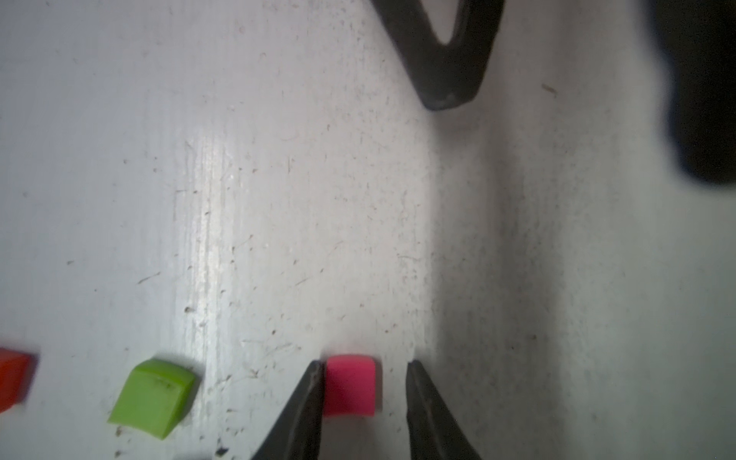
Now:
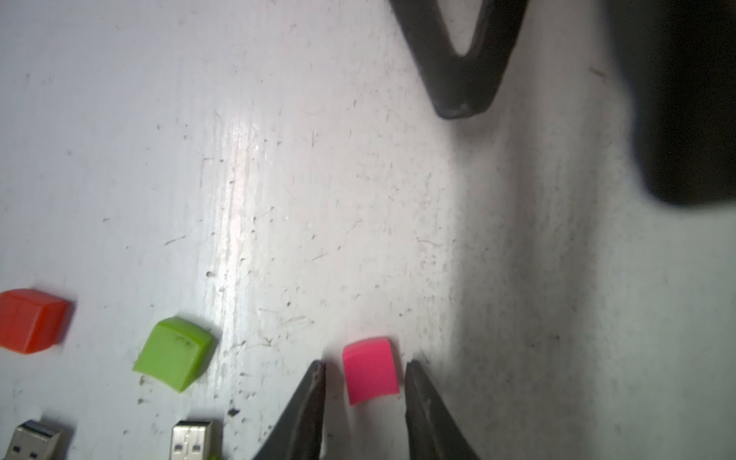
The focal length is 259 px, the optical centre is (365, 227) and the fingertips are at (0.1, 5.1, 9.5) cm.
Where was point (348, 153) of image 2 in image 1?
[325, 177]
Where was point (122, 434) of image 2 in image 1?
out of view
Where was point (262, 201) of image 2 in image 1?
[240, 230]
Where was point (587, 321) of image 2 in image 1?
[559, 318]
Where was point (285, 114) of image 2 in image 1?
[258, 141]
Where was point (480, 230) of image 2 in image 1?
[456, 241]
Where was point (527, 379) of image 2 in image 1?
[510, 381]
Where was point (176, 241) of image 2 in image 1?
[150, 278]
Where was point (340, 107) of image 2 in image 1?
[315, 132]
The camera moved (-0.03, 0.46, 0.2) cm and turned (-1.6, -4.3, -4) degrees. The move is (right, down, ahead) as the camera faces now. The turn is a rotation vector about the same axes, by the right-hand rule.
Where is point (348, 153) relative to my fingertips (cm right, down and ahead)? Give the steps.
Same point in image 1: (325, 177)
Lens distortion: small, but non-square pixels can throw off triangulation
Estimated depth ≈ 10.3 cm
Right of the camera ≈ -0.7 cm
Down from the camera ≈ -2.7 cm
From the fingertips = (right, down, depth) - fingertips = (-0.7, -2.7, 10.3) - (0.1, 5.1, 9.5) = (-0.8, -7.8, 0.8) cm
Is that point where the fingertips would close? no
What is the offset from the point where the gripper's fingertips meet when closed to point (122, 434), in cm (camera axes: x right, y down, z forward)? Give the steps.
Same point in image 1: out of view, so can't triangulate
Estimated depth ≈ 9.4 cm
Right of the camera ≈ -8.9 cm
Down from the camera ≈ 7.0 cm
From the fingertips = (right, down, depth) - fingertips = (-8.9, 7.0, 9.4) - (0.1, 5.1, 9.5) = (-9.0, 1.9, -0.1) cm
Is that point where the fingertips would close? no
